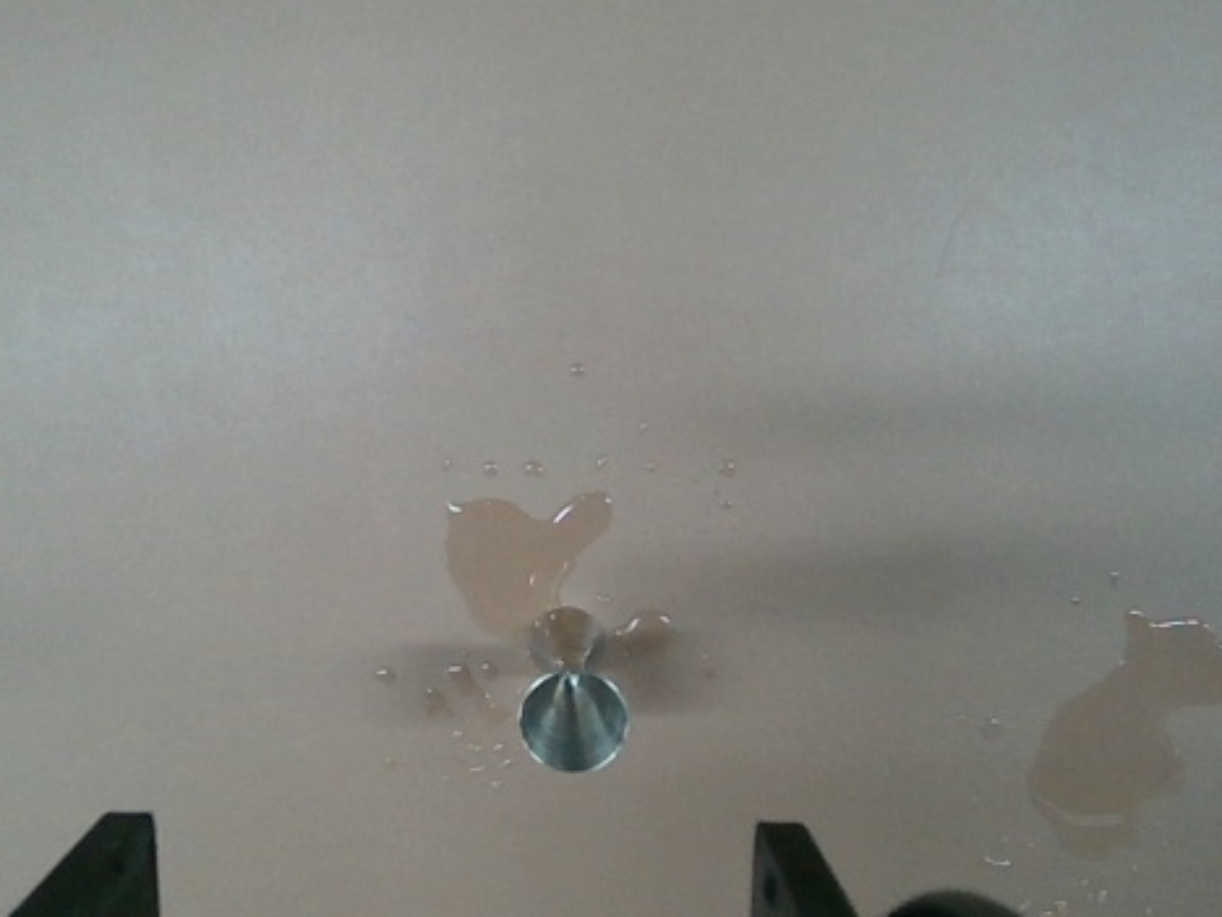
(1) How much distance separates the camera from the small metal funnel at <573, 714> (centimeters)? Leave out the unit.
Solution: 44.9
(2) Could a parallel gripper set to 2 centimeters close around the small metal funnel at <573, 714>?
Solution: nope
